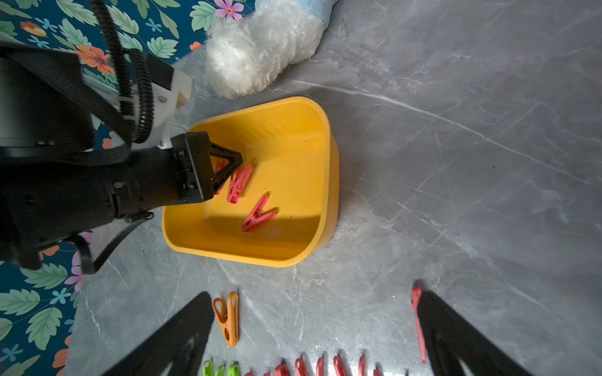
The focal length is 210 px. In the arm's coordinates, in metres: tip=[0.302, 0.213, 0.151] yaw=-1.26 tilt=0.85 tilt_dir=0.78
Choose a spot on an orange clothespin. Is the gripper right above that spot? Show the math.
Orange clothespin: at (228, 317)
Spot straight below the gripper: (373, 272)
Error right in the picture: about -0.182 m
Error up in the picture: about -0.059 m
Picture right, in the arm's axes = (cos(yaw), sin(yaw)) = (cos(-1.26), sin(-1.26)) = (0.306, -0.952)
Picture up, in the arm's axes = (-sin(yaw), cos(yaw)) = (0.952, 0.306)
Move = error right * picture right + error up * picture up = -0.182 * (0.306, -0.952) + (-0.059) * (0.952, 0.306) = (-0.112, 0.155) m
New position = tip + move = (0.302, 0.213) + (-0.112, 0.155) = (0.190, 0.368) m
Distance to move = sqrt((-0.112)^2 + 0.155^2) = 0.191 m
Lined up (within 0.02 m)? 0.191 >= 0.02, so no
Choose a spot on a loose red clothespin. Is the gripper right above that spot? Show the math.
Loose red clothespin: at (257, 215)
Spot straight below the gripper: (373, 272)
Error right in the picture: about -0.148 m
Error up in the picture: about 0.062 m
Picture right, in the arm's axes = (cos(yaw), sin(yaw)) = (cos(-1.26), sin(-1.26)) = (0.306, -0.952)
Picture up, in the arm's axes = (-sin(yaw), cos(yaw)) = (0.952, 0.306)
Move = error right * picture right + error up * picture up = -0.148 * (0.306, -0.952) + 0.062 * (0.952, 0.306) = (0.014, 0.160) m
New position = tip + move = (0.302, 0.213) + (0.014, 0.160) = (0.316, 0.373) m
Distance to move = sqrt(0.014^2 + 0.160^2) = 0.161 m
Lined up (within 0.02 m)? 0.161 >= 0.02, so no
